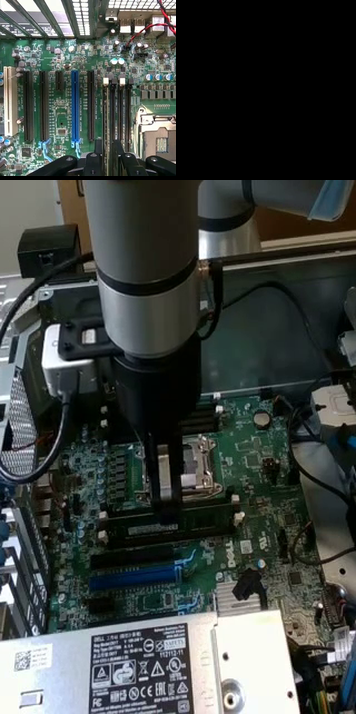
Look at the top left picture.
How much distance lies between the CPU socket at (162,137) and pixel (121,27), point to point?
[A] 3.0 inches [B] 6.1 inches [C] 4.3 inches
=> [B]
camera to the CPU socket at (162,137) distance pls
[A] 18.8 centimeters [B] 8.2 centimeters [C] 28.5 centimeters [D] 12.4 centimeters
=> [A]
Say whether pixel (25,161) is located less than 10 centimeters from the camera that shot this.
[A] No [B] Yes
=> [A]
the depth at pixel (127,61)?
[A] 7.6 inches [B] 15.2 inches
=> [A]
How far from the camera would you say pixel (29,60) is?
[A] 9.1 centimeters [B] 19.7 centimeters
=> [B]
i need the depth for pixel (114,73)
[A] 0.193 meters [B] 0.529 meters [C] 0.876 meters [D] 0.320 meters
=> [A]
